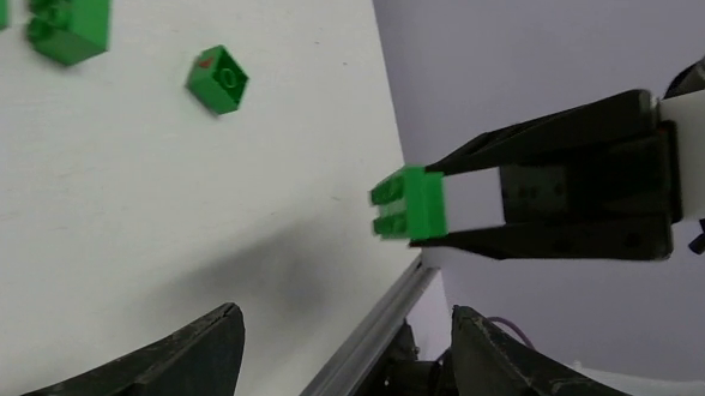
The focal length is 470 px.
In Hebrew reading order, which of the lime green lego seen at (68,27) or the lime green brick seen at (218,81) would be read last?

The lime green lego

If someone looked at this image through the back of the sheet, on which side of the lime green brick seen at (218,81) would they see the lime green lego seen at (68,27), right or left?

Right

If two balls were rolled at equal speed straight from the camera, one to the lime green lego seen at (68,27) and one to the lime green brick seen at (218,81), which object would be hit later, the lime green brick seen at (218,81) or the lime green lego seen at (68,27)?

The lime green brick

When painting this scene from back to front, would the lime green brick seen at (218,81) be painted after the lime green lego seen at (68,27)?

No

